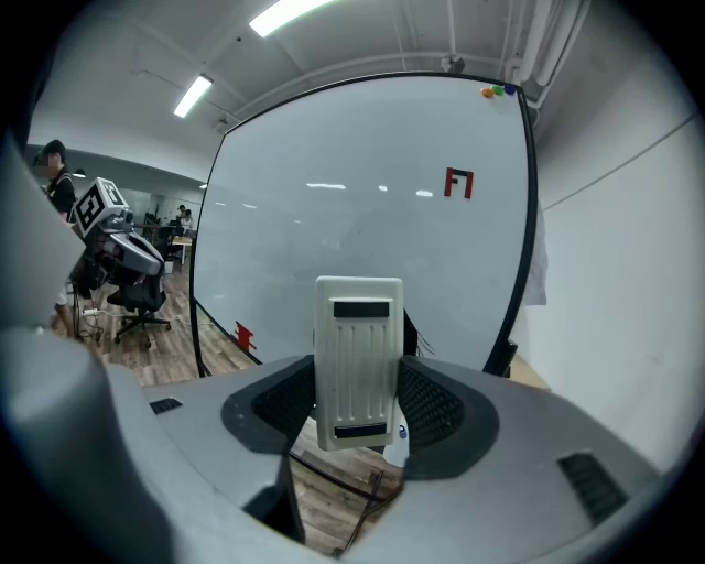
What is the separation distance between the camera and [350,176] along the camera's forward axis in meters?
0.324

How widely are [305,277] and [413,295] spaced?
23.7cm

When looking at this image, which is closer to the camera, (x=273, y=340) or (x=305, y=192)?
(x=305, y=192)

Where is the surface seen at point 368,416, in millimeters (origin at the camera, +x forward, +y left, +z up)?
(87, -9, -88)

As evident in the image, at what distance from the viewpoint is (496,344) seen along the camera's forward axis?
0.737 feet

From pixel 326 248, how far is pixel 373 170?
19.1cm

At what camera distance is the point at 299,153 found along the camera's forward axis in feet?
1.243

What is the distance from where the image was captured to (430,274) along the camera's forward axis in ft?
0.892

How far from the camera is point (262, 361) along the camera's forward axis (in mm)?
460

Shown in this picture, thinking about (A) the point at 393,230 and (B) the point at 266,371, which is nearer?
(B) the point at 266,371

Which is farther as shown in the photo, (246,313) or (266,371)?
(246,313)

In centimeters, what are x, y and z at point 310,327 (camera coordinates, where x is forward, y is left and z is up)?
(37.3, 10.3, -11.7)

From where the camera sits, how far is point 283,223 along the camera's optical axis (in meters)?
0.399

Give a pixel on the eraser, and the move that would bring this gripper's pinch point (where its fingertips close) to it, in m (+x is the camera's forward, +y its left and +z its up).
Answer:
(358, 364), offset (-0.017, -0.009, 0.003)

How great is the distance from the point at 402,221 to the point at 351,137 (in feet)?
0.807

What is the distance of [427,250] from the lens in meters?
0.272

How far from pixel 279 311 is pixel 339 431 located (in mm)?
378

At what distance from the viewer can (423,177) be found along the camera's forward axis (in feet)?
0.879
